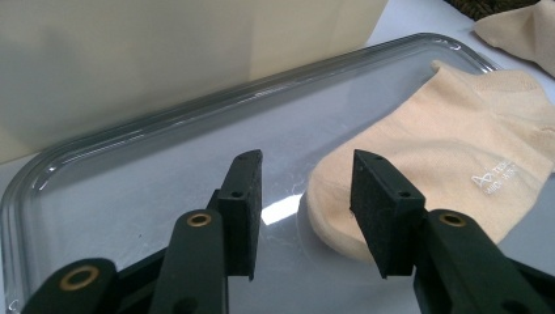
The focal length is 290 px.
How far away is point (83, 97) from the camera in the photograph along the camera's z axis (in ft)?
0.403

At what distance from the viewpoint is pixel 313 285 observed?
117 mm

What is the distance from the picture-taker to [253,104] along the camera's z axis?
168mm

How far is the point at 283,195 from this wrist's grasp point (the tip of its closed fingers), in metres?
0.028

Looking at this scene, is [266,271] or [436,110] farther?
[436,110]

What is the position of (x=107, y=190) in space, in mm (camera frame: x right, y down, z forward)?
(-78, 15, 130)

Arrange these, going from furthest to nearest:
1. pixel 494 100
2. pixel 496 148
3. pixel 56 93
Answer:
pixel 494 100, pixel 496 148, pixel 56 93

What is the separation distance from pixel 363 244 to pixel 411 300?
0.139ft

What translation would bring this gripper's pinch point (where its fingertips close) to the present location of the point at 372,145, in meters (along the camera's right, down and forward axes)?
(0.037, -0.013, 0.026)

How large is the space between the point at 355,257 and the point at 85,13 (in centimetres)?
12.8

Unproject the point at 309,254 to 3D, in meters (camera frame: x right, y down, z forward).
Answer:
(0.014, 0.042, 0.124)

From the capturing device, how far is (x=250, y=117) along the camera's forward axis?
0.162 meters

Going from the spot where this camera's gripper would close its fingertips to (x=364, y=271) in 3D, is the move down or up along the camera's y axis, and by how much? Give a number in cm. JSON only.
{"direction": "down", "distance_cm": 4.2}

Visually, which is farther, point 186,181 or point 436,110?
point 436,110

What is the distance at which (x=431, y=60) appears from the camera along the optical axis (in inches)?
8.27

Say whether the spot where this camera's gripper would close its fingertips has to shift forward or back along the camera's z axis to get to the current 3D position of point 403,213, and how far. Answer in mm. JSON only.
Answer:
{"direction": "back", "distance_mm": 62}

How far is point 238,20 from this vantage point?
133 mm

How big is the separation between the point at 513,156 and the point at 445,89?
5.1 cm

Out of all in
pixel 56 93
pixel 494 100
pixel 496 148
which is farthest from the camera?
pixel 494 100

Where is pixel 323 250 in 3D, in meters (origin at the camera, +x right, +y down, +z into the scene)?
(0.020, 0.041, 0.125)

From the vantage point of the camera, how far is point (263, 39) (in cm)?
15.0

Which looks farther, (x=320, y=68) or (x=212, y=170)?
(x=320, y=68)

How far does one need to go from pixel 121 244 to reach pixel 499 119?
0.212m

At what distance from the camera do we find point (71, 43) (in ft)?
0.338

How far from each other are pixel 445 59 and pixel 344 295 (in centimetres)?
18.9

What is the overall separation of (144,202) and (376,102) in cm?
14.4

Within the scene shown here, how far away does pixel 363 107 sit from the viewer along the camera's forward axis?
17.6cm
